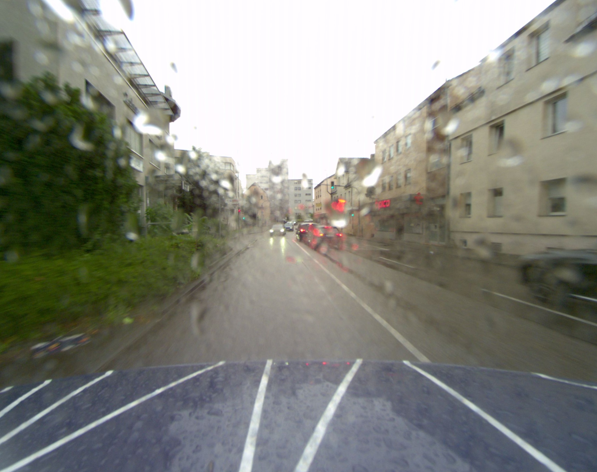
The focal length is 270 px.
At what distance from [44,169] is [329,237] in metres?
13.3

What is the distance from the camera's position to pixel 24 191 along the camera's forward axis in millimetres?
4123

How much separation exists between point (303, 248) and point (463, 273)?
8.72 metres

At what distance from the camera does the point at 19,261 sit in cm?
386

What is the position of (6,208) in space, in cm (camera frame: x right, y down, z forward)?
(-442, -41, 355)

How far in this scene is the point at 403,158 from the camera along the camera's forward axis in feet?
71.8

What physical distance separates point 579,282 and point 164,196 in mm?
20299

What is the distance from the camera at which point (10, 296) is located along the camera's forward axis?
3071 millimetres

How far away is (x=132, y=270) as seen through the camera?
4.71 m

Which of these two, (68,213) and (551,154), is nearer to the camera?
(68,213)

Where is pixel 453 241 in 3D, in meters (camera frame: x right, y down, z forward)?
(8.55, 0.25, 16.00)

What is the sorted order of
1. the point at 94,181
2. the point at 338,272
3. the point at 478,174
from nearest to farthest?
1. the point at 94,181
2. the point at 338,272
3. the point at 478,174

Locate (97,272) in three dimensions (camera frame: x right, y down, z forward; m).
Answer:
(-3.50, 0.63, 4.29)

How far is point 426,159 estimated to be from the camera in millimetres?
18789

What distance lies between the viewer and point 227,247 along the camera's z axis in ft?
42.8

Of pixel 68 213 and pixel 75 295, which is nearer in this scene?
pixel 75 295

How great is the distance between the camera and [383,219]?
2768 cm

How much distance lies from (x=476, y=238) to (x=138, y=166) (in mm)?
17453

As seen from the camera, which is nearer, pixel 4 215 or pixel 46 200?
pixel 4 215

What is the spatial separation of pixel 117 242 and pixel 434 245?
17.7 meters

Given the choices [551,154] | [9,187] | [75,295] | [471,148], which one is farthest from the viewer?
[471,148]

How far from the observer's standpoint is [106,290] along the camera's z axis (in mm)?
4013

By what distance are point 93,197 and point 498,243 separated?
603 inches
